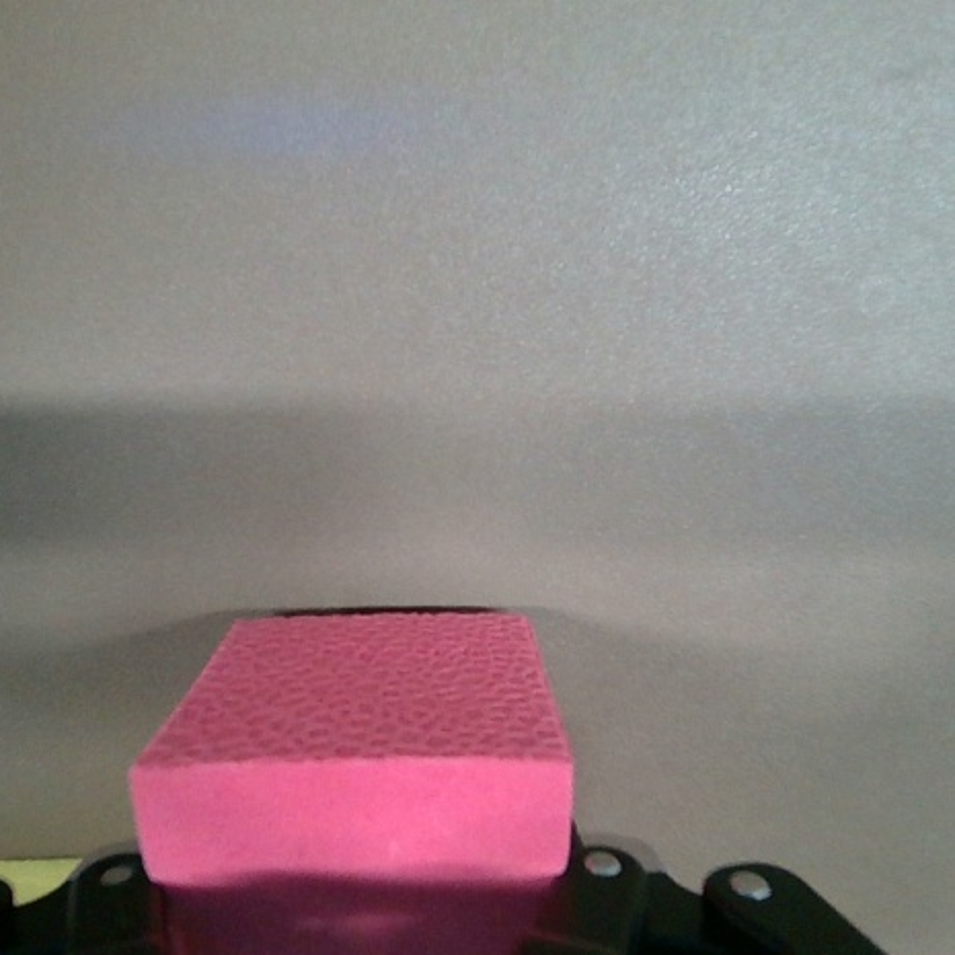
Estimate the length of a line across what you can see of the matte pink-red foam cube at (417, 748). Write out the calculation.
Real span ≈ 5.8 cm
Endpoints: (142, 752), (567, 746)
Apparent span = sqrt((567 - 142)^2 + (752 - 746)^2) = 425 px
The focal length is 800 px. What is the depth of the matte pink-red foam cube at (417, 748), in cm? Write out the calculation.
Distance = focal length * real span / apparent span = 800 * 5.8 / 425 = 10.9 cm
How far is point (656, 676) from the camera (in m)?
0.176
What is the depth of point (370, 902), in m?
0.108
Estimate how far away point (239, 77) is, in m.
0.153
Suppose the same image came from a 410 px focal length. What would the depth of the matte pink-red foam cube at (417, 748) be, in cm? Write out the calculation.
Distance = focal length * real span / apparent span = 410 * 5.8 / 425 = 5.6 cm
